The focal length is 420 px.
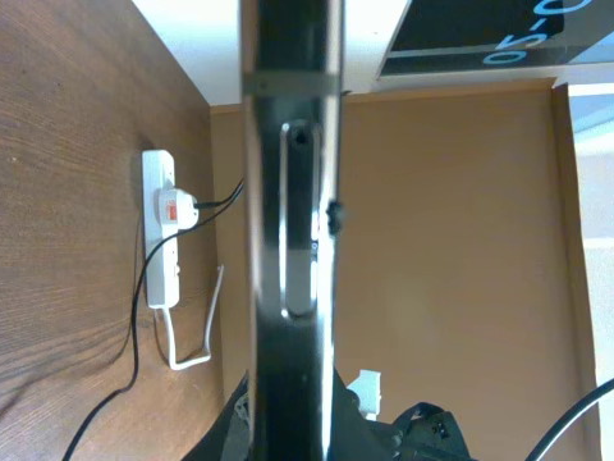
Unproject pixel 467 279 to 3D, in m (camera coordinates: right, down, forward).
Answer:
(0.337, 0.104, 0.877)

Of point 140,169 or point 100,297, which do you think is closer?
point 100,297

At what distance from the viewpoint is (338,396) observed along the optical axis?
0.235 feet

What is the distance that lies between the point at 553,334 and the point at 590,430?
20.0 centimetres

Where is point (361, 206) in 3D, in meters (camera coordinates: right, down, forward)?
(0.115, -0.050, 0.887)

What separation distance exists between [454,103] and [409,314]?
45.9 cm

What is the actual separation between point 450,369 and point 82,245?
0.76 meters

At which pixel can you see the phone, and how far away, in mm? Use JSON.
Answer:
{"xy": [289, 231], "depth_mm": 56}

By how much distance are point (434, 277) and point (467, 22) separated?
485mm

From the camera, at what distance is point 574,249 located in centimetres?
86.3

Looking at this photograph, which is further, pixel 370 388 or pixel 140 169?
pixel 140 169

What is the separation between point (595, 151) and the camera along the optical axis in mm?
1981

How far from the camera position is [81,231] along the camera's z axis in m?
0.38

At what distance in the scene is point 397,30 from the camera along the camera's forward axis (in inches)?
25.41

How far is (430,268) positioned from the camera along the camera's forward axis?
0.88 m

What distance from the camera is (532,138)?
883mm

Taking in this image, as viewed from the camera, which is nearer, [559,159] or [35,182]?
[35,182]

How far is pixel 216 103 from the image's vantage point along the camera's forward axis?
0.93 metres
